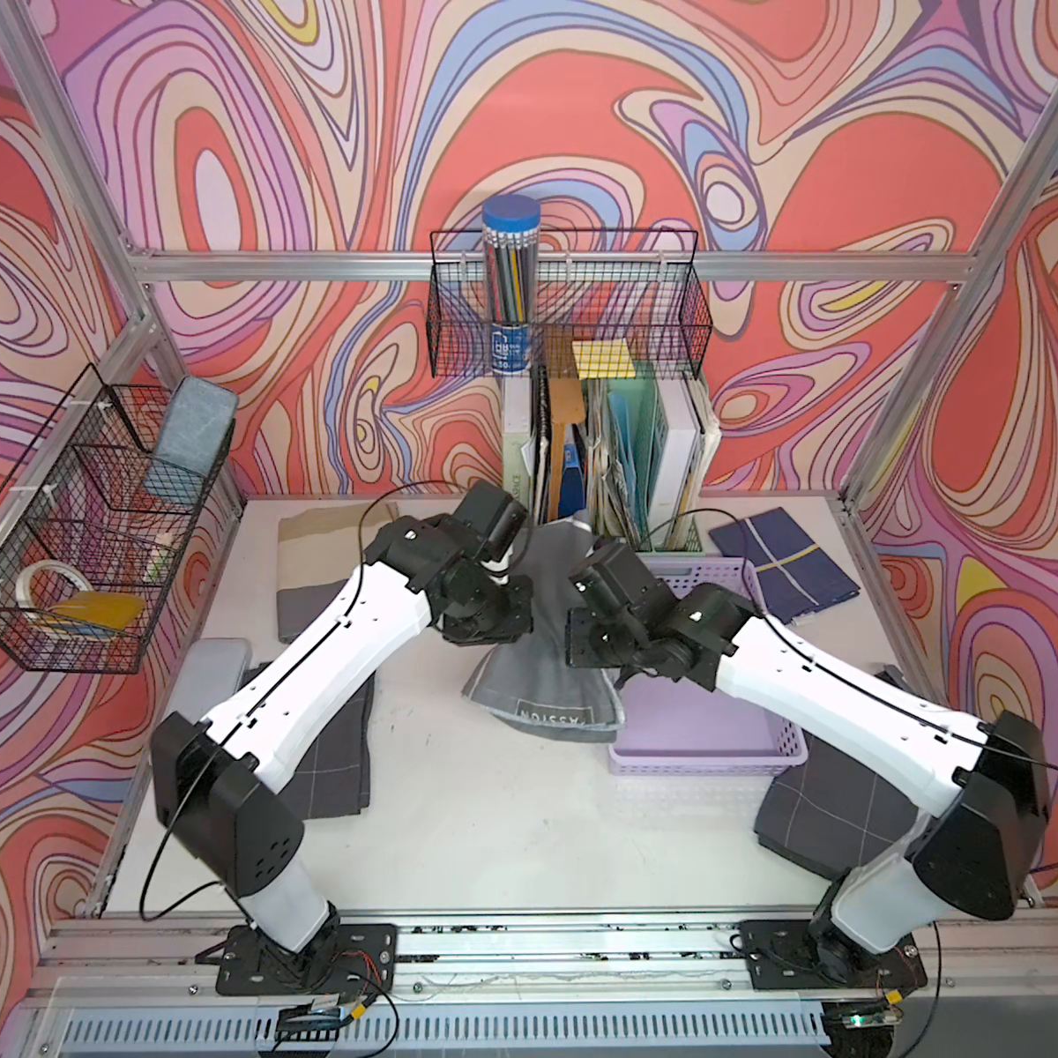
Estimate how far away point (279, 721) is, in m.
0.450
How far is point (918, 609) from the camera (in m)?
1.086
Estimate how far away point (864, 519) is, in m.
1.248
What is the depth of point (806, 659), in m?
0.503
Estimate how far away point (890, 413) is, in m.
1.107
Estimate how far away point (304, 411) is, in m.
1.123
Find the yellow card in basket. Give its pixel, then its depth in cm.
(86, 606), 68.4 cm
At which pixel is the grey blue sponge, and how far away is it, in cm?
(201, 414), 82.5 cm
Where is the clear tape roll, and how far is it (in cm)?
(84, 581), 74.8 cm
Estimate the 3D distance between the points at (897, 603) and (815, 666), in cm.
76.9
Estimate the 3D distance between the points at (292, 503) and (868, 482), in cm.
109.8
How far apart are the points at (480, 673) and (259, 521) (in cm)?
65.8
